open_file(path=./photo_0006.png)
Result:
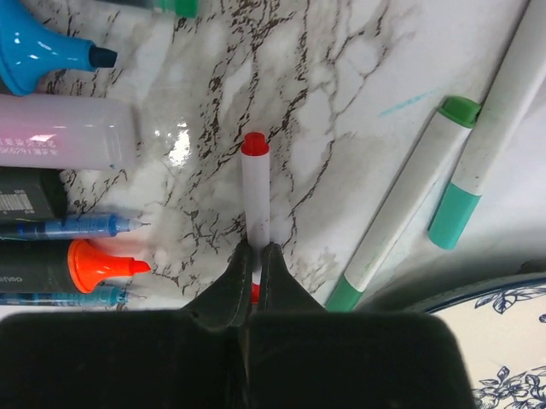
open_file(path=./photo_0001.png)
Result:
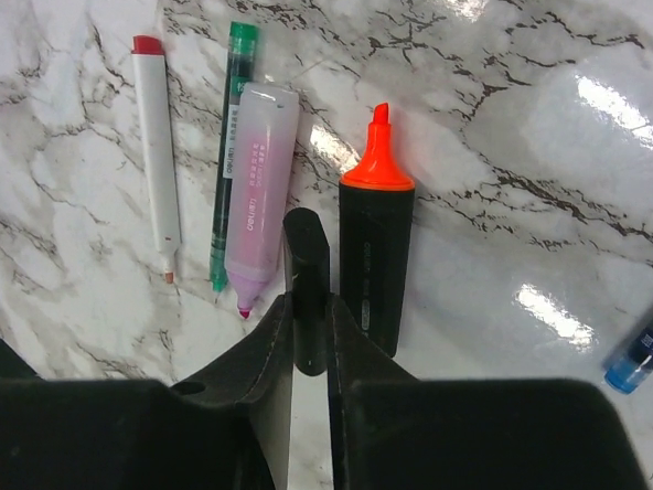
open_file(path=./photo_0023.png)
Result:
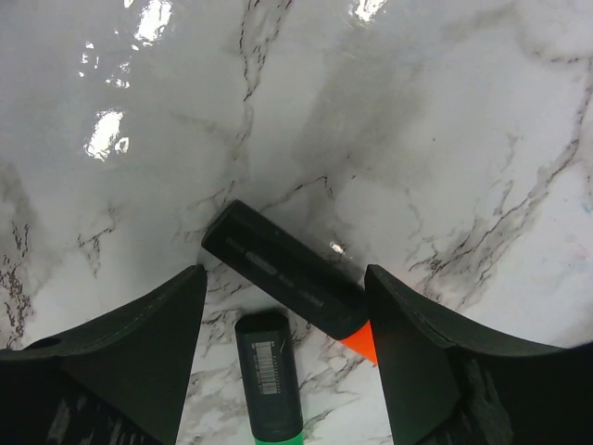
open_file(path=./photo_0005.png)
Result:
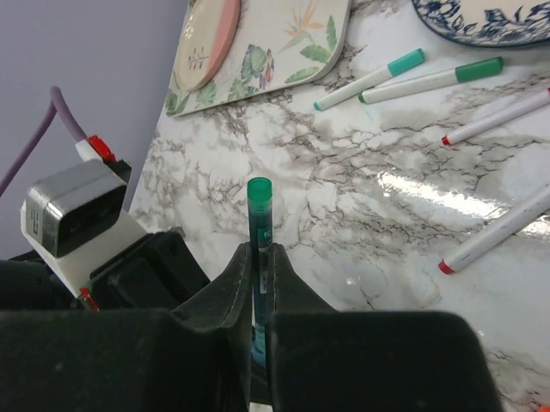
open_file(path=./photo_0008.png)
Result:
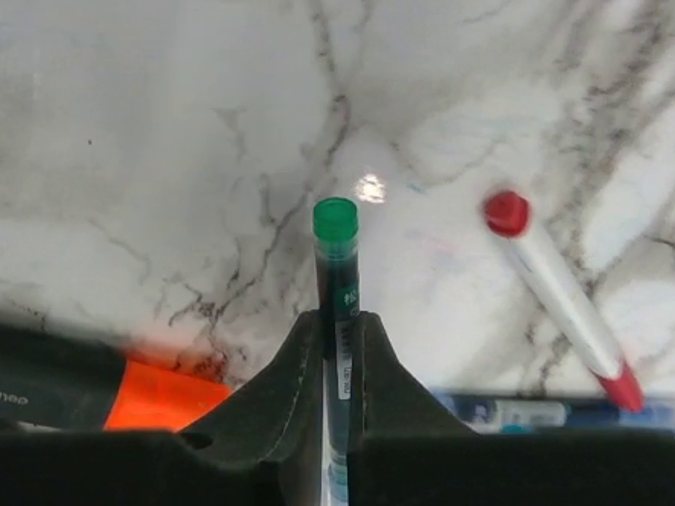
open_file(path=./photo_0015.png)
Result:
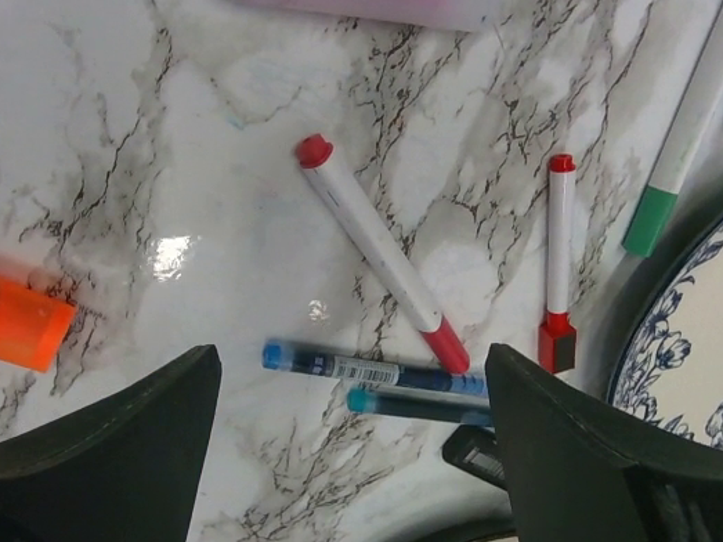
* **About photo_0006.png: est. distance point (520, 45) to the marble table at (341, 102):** 5.6 centimeters
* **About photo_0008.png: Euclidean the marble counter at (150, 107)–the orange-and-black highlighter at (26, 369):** 7.7 centimeters
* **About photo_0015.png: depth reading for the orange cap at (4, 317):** 17.0 centimeters
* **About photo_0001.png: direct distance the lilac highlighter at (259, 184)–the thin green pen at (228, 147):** 2.2 centimeters
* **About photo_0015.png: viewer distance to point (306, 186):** 19.4 centimeters
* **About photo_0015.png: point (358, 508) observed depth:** 27.5 centimeters
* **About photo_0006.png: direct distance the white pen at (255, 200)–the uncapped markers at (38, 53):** 7.6 centimeters
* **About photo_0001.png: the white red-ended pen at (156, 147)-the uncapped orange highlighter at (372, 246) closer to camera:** The uncapped orange highlighter
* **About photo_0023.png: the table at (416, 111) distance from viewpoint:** 12.9 centimeters
